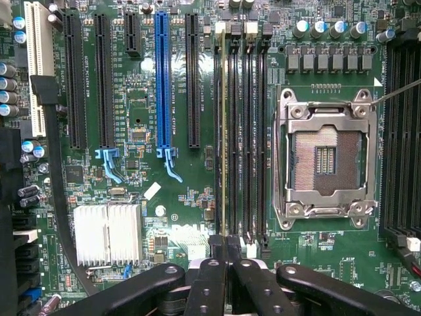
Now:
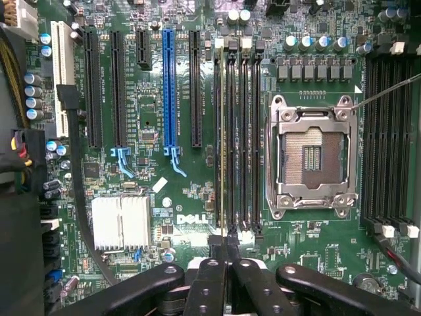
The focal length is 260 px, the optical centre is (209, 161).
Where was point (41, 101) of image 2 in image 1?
[15, 95]
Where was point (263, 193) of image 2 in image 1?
[270, 200]
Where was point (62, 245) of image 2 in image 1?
[41, 259]
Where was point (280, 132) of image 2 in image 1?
[289, 131]
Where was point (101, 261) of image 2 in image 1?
[85, 277]
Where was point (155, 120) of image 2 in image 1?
[147, 118]
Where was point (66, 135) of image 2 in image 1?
[44, 134]
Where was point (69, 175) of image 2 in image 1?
[48, 180]
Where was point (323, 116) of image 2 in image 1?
[338, 113]
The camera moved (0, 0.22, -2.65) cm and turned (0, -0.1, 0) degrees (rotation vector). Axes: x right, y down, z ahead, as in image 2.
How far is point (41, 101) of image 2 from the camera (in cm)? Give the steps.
Same point in image 1: (15, 95)
Lens distortion: small
Corrected for the turn = (15, 95) rotated by (0, 0.1, 0) degrees = (16, 95)
Parallax in x = 16 - 41 = -25 px
Pixels from centre = 16 - 209 = -193 px
Depth = (focal length * move right - pixels from centre * move ahead) / parallax = (260 * 0 - (-193) * (-2.65)) / (-25) = (0 - 511.45) / (-25) = -511.45 / (-25) = 20.5 cm
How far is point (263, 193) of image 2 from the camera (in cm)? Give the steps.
Same point in image 1: (270, 200)
Lens distortion: small
Corrected for the turn = (270, 200) rotated by (0, 0.1, 0) degrees = (270, 200)
Parallax in x = 270 - 263 = 7 px, too small to triangulate
Depth by eye ≈ 21.8 cm
